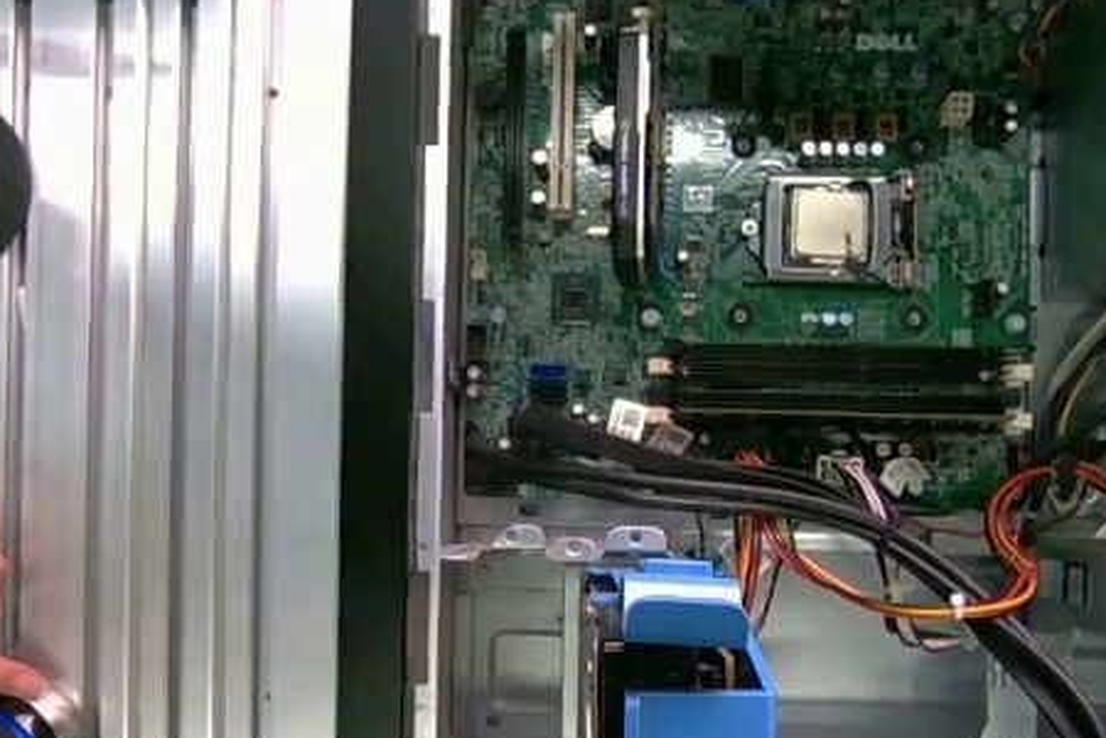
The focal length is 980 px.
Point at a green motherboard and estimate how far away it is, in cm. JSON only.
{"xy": [841, 107], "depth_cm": 41.8}
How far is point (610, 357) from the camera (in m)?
0.42
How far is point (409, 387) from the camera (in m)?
0.27
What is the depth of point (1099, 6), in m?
0.37
